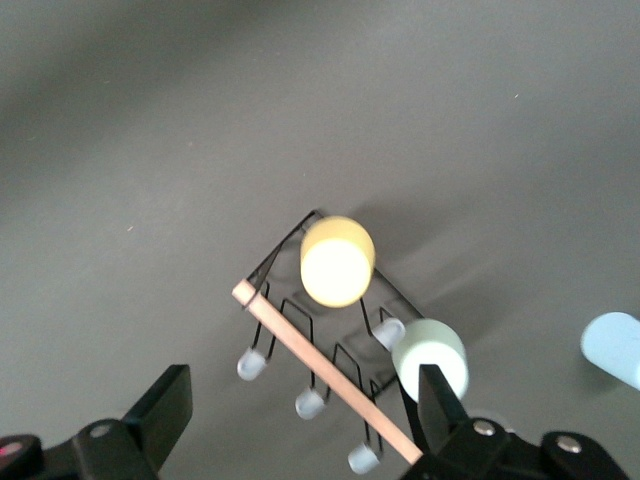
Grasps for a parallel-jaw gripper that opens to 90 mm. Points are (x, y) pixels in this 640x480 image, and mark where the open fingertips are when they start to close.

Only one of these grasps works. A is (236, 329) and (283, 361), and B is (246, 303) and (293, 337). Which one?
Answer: A

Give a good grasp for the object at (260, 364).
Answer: [[238, 337], [274, 363]]

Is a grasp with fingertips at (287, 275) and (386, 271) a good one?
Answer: Yes

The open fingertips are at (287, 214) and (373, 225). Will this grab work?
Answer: No

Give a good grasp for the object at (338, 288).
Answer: [[290, 264], [381, 254]]

